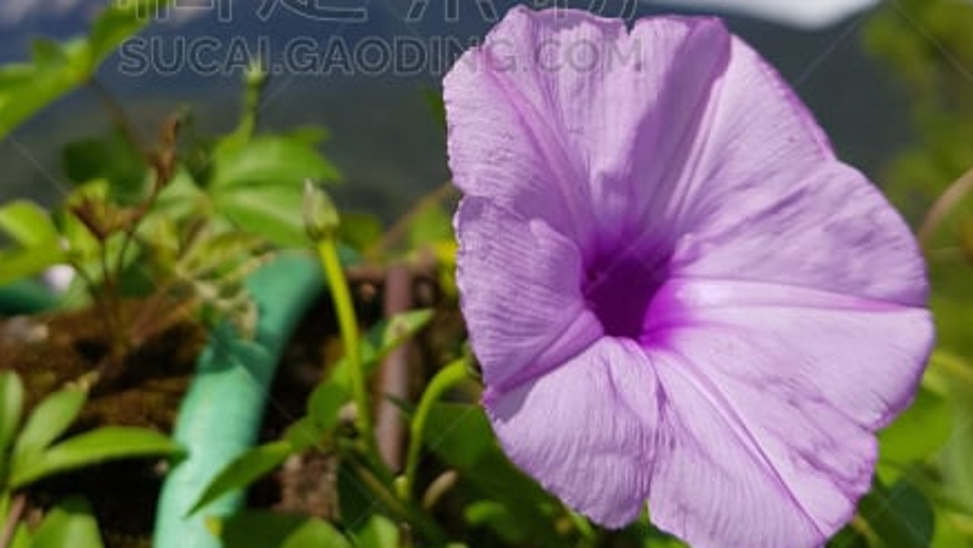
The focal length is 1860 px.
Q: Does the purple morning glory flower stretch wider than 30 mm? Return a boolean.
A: true
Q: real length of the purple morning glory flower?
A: 87 mm
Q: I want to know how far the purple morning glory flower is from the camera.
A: 280 mm
